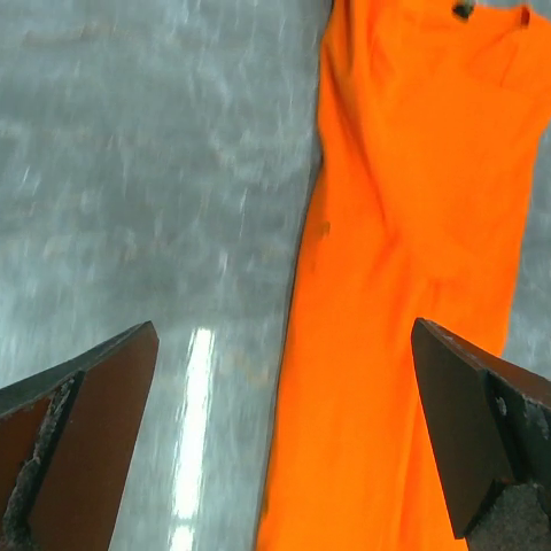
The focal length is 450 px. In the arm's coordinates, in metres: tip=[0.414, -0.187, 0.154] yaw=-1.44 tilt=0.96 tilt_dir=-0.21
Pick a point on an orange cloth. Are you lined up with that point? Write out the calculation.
Orange cloth: pixel (437, 102)
Spot straight below the gripper: (187, 309)
Gap right in the image ≈ 0.180 m
Gap up in the image ≈ 0.150 m
Image right, in the arm's axes = (cos(yaw), sin(yaw)) = (cos(-1.44), sin(-1.44)) = (0.130, -0.991)
Image up, in the arm's axes = (-sin(yaw), cos(yaw)) = (0.991, 0.130)
Move = gap right × image right + gap up × image up = 0.180 × (0.130, -0.991) + 0.150 × (0.991, 0.130) = (0.172, -0.159) m
Goal = tip + move = (0.414, -0.187) + (0.172, -0.159) = (0.586, -0.346) m
Length of the move = √(0.172² + (-0.159)²) = 0.234 m
Lined up (within 0.02 m)? 0.234 ≥ 0.02, so no
